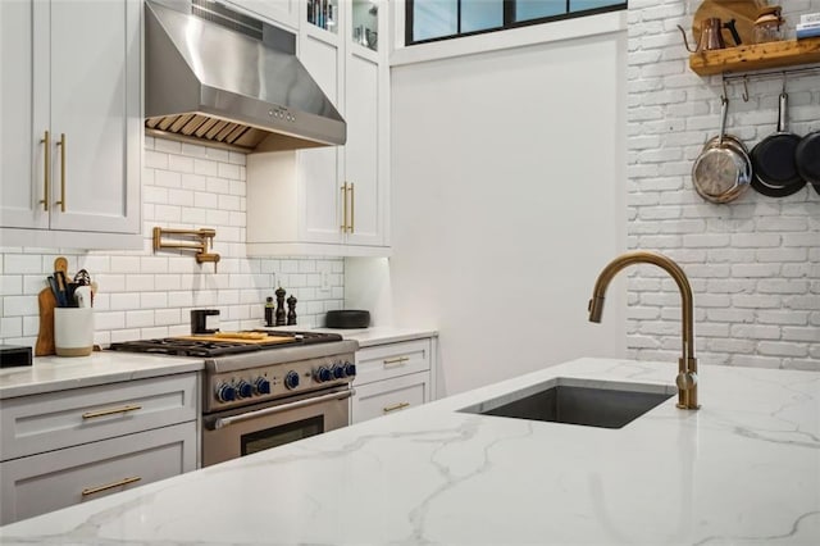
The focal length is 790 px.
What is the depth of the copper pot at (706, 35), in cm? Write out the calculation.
Endpoints: (683, 41), (738, 31)
Actual span ≈ 26.8 cm
Span in pixels = √((738 − 683)² + (41 − 31)²) = 56 px
Depth = focal length × actual span ÷ span in pixels = 790 × 26.8 ÷ 56 = 378.1 cm
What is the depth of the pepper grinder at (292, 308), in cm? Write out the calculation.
Endpoints: (291, 295), (291, 325)
Actual span ≈ 17.4 cm
Span in pixels = 325 − 295 = 30 px
Depth = focal length × actual span ÷ span in pixels = 790 × 17.4 ÷ 30 = 458.2 cm
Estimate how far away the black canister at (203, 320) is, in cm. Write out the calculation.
Endpoints: (190, 315), (219, 315)
Actual span ≈ 14.3 cm
Span in pixels = 219 − 190 = 29 px
Depth = focal length × actual span ÷ span in pixels = 790 × 14.3 ÷ 29 = 389.6 cm
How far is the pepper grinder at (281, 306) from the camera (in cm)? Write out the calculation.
Endpoints: (280, 287), (280, 325)
Actual span ≈ 21.7 cm
Span in pixels = 325 − 287 = 38 px
Depth = focal length × actual span ÷ span in pixels = 790 × 21.7 ÷ 38 = 451.1 cm
